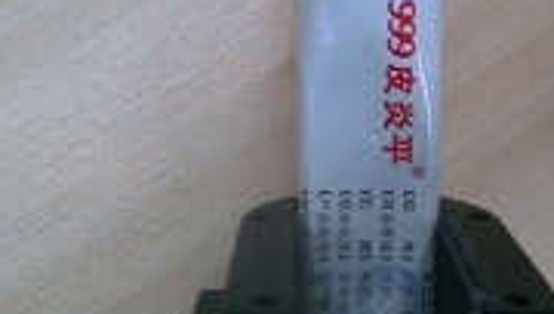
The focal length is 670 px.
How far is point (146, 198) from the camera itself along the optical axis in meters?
0.120

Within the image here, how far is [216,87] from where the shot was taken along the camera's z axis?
12.2cm

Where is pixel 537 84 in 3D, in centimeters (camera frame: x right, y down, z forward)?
(5.0, -1.4, 12.8)

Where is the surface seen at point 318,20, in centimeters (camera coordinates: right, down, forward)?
(0.6, -1.8, 9.0)

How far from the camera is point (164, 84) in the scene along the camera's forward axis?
0.396ft

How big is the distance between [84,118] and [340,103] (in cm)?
5.1

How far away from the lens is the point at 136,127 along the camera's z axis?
0.394 ft

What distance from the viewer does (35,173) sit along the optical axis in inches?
4.65

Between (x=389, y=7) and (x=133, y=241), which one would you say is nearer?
(x=389, y=7)

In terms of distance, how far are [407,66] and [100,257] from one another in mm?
64

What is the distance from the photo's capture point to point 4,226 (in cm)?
11.7

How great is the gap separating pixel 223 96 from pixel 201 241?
0.026 metres

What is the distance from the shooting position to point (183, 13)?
0.398ft

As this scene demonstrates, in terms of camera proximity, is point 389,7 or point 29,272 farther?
point 29,272

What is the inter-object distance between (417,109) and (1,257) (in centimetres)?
7.6

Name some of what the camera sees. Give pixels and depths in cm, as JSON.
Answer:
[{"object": "ointment tube", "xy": [373, 186], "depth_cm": 9.0}]

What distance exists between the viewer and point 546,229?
12.7 centimetres
